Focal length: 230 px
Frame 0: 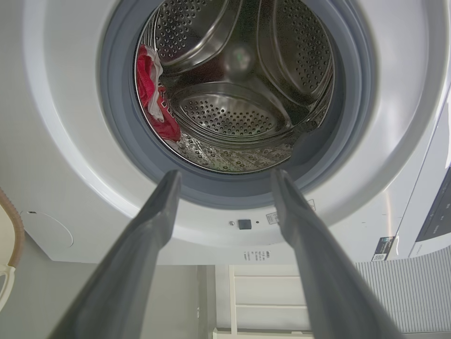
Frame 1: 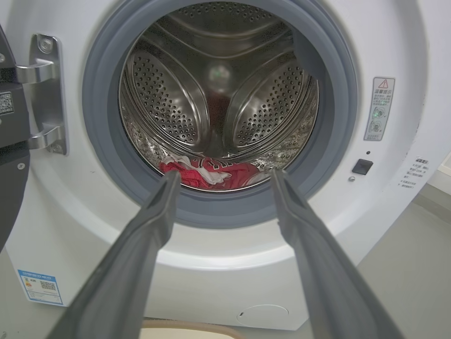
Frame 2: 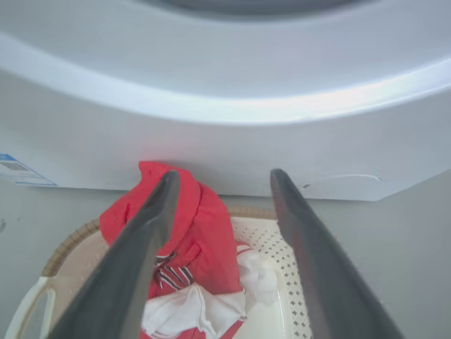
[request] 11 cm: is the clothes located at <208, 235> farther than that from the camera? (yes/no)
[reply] Yes.
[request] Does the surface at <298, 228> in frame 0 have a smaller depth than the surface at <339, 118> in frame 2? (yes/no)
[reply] Yes.
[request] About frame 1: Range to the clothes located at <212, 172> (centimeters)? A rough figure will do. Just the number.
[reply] 52
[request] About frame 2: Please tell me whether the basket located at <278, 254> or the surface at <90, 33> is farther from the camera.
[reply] basket located at <278, 254>
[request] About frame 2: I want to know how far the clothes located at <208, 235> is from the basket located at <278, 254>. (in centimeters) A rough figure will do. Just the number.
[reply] 13
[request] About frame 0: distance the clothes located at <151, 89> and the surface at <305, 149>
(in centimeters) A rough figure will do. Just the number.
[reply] 29
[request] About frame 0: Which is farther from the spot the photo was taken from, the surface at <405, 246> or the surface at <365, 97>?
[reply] surface at <405, 246>
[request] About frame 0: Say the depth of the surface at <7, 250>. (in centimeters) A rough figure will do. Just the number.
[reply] 34
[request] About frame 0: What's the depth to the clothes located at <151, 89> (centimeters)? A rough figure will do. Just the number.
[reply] 41
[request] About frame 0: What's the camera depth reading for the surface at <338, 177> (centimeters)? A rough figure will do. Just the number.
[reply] 34
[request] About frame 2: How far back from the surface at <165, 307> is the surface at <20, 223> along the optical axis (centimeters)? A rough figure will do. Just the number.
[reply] 11
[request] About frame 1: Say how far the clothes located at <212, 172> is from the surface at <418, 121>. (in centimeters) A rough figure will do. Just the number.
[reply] 37
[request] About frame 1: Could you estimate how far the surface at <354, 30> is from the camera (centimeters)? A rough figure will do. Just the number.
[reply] 23
